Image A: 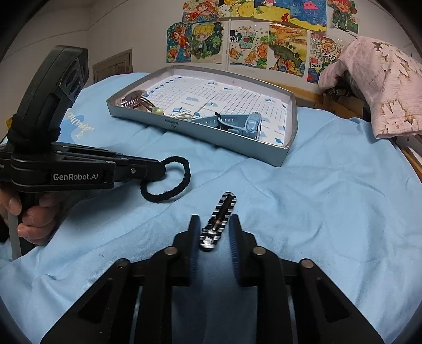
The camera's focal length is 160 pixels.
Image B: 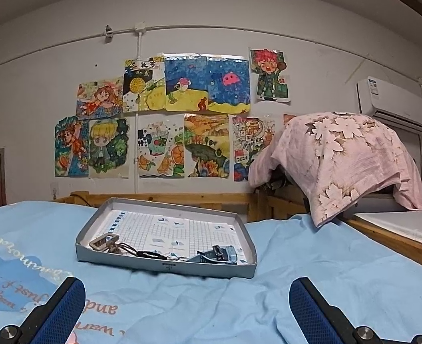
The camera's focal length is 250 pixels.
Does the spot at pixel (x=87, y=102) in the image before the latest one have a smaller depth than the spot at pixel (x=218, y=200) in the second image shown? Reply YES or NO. YES
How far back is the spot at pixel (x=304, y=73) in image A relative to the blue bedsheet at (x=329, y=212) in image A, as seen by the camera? 664 mm
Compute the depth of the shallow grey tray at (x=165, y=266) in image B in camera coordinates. 404 mm
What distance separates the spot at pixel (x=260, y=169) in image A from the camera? 172 mm
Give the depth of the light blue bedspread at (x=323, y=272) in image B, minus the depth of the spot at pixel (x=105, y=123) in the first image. 84 mm
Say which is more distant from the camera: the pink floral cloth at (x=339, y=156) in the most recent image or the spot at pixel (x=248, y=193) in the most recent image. the spot at pixel (x=248, y=193) in the most recent image
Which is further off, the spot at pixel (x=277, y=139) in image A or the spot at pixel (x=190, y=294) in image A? the spot at pixel (x=277, y=139) in image A
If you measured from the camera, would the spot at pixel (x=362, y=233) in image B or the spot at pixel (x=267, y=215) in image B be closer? the spot at pixel (x=362, y=233) in image B
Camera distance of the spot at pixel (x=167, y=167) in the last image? 1383 mm
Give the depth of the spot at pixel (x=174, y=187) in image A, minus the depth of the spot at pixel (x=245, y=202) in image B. -1238 mm
